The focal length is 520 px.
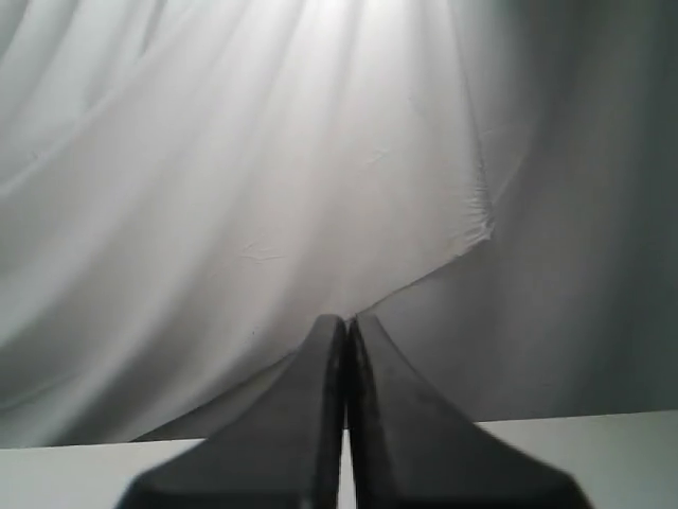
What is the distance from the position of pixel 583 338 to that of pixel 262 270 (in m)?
0.627

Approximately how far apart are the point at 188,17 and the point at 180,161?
0.853 ft

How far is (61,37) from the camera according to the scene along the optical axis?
3.261 feet

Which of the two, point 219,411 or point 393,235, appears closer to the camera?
point 393,235

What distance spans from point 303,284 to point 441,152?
1.227ft

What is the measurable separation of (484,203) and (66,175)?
819mm

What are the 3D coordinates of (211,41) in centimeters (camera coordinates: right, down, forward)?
(-23.2, -34.8, 95.9)

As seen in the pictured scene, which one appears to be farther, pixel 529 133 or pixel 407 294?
pixel 407 294

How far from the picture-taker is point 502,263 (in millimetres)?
977

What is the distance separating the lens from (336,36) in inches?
36.15

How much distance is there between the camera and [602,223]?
3.061 feet

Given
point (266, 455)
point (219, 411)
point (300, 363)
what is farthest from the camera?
point (219, 411)

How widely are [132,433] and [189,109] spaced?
2.389ft

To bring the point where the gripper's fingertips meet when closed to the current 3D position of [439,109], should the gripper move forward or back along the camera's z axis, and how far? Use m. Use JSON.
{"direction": "forward", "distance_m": 0.807}

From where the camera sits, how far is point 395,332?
3.454 ft

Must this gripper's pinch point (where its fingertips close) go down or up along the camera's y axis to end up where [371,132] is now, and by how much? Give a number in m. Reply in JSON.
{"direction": "up", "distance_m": 0.218}

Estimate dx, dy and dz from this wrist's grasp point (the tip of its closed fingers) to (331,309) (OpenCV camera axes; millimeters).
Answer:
(-16, 121, 939)

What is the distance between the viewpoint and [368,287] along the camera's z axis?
104.1cm

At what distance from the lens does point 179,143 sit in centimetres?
100.2

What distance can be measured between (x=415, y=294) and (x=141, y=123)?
623mm

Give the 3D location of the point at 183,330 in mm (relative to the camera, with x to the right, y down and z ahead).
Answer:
(-326, 205, 1104)

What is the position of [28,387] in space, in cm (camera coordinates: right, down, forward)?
(-70.6, 35.2, 120.0)

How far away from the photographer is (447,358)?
1045 mm

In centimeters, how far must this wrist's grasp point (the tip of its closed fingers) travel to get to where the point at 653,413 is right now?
74.4

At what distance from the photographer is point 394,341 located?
105.7 centimetres

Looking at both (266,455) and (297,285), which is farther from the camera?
(297,285)

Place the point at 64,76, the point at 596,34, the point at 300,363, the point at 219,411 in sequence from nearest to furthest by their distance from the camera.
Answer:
the point at 300,363 → the point at 596,34 → the point at 64,76 → the point at 219,411
